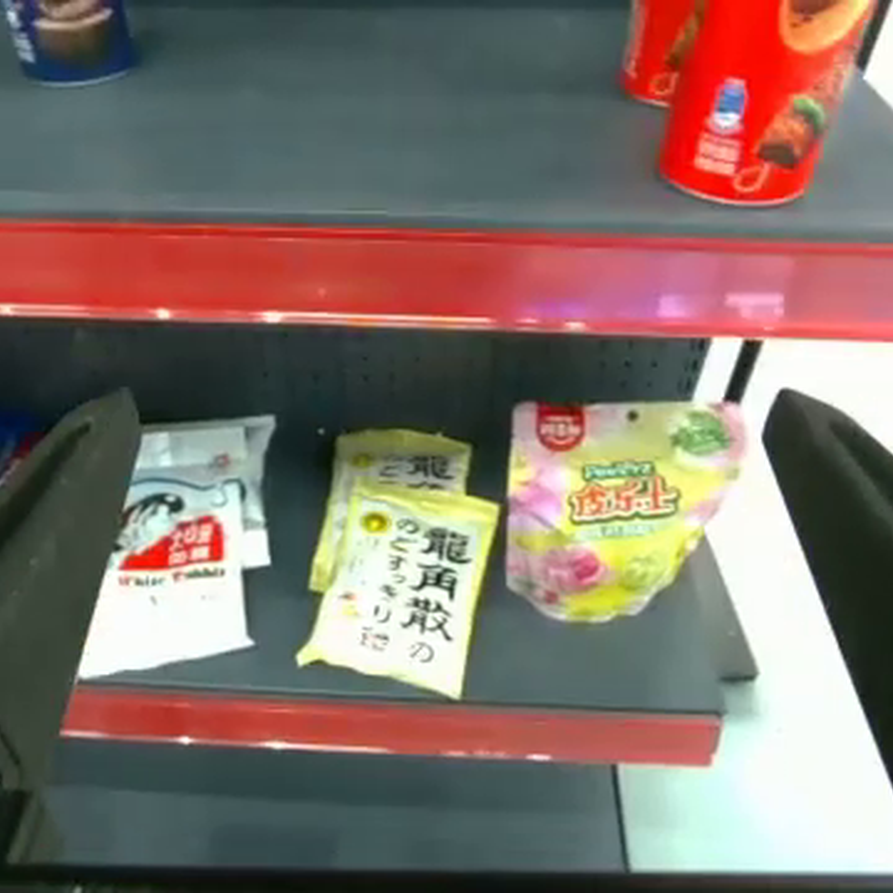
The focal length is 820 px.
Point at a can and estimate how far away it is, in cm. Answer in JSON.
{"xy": [770, 63], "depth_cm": 30.7}
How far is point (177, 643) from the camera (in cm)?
66.5
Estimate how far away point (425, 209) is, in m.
0.337
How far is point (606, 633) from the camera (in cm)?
68.9
